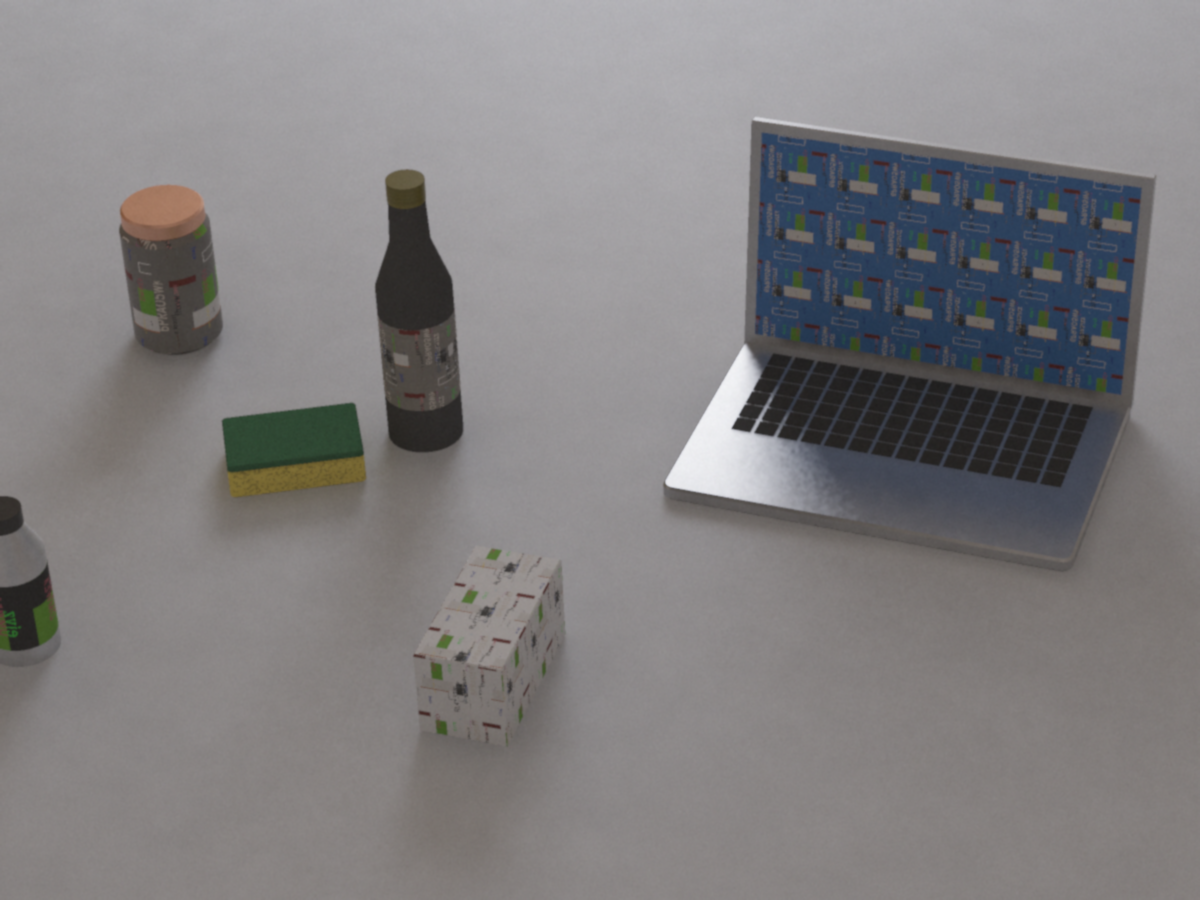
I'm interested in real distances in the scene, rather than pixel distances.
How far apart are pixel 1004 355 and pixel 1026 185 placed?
148 mm

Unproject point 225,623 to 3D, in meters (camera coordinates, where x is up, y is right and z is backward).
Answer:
(-0.127, -0.274, -2.228)

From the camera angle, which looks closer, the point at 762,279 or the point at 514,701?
the point at 514,701

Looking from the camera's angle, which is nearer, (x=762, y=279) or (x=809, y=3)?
(x=762, y=279)

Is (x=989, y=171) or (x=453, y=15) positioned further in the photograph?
(x=453, y=15)

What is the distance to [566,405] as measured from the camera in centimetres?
244.2

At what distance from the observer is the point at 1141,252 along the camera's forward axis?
2.329 m

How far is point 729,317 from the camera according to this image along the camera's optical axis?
2539mm

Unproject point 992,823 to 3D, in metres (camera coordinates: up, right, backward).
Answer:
(-0.249, 0.261, -2.023)

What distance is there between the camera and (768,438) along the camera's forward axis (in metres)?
2.373

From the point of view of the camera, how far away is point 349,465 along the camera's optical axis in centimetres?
235.3

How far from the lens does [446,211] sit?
2696mm

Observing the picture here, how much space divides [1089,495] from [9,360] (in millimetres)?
896

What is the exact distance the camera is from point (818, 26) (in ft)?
9.699

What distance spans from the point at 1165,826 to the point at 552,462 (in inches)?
23.59

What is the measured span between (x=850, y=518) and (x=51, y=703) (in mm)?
605

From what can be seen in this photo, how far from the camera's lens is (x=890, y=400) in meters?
2.410
